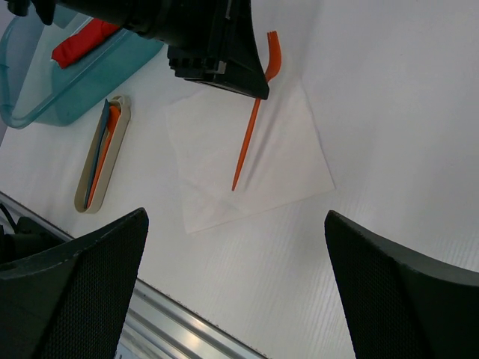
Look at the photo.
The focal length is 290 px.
[request] Does a rightward nudge carry the slim beige holder at (120, 102) away from the centre or toward the centre of the image?
(a) away from the centre
(b) toward the centre
[reply] (b)
[request] If the slim beige holder at (120, 102) gets towed away from the middle of the image, which side goes last, right or left?
(a) right
(b) left
[reply] (a)
